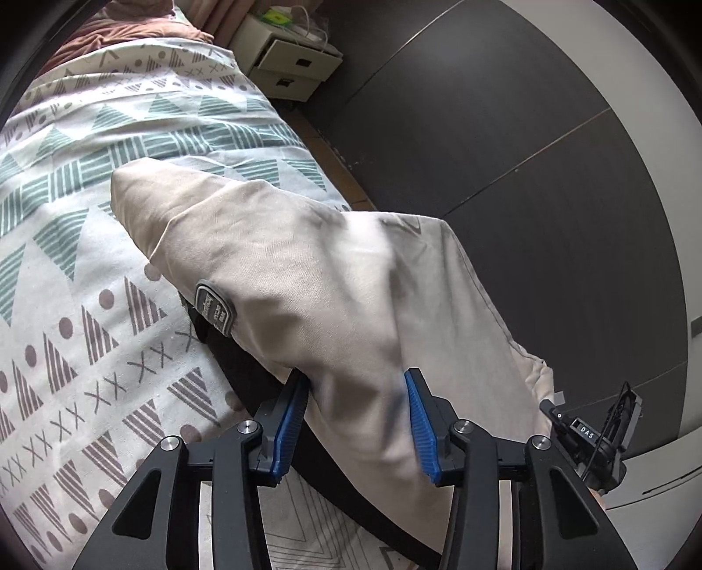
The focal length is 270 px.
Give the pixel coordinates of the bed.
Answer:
[87, 245]

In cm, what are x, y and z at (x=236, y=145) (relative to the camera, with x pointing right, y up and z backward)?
(-14.7, 20.1, -27.2)

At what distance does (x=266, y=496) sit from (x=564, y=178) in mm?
1150

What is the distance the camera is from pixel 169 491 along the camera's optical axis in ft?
0.144

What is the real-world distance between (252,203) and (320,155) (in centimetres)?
114.6

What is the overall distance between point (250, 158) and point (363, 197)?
0.924m

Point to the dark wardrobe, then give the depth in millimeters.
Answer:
(504, 145), 744 millimeters

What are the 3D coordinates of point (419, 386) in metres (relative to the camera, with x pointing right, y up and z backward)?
(0.027, -0.033, -0.102)

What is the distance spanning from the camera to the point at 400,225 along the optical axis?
227mm

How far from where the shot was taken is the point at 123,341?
141 mm

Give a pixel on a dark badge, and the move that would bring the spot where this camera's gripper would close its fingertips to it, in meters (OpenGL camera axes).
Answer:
(215, 310), offset (-0.054, 0.033, 0.035)

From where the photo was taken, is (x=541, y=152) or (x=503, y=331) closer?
(x=503, y=331)

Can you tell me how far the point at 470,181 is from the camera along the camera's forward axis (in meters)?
0.890

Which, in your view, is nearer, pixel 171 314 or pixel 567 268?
pixel 171 314

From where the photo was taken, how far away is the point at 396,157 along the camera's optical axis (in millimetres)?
1003

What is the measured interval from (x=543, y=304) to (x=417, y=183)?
735mm

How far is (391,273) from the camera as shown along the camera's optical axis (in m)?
0.155

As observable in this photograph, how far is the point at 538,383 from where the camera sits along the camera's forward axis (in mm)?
301

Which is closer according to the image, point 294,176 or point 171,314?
point 171,314

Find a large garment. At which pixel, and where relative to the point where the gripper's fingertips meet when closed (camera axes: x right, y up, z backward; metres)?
(333, 281), offset (-0.008, 0.045, 0.017)

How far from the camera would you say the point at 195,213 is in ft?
0.303
